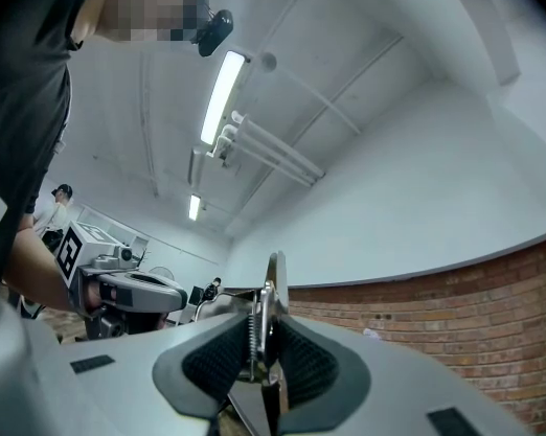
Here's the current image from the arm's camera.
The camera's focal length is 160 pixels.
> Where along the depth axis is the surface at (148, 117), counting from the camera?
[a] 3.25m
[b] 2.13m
[b] 2.13m
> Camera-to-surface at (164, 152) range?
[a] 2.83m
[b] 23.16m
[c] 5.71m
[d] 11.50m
[a] 2.83m
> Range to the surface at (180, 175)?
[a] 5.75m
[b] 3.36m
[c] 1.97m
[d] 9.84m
[b] 3.36m
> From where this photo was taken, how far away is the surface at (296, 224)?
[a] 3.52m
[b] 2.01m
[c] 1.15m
[b] 2.01m
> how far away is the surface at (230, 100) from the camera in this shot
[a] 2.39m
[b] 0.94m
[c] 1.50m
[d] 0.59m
[c] 1.50m
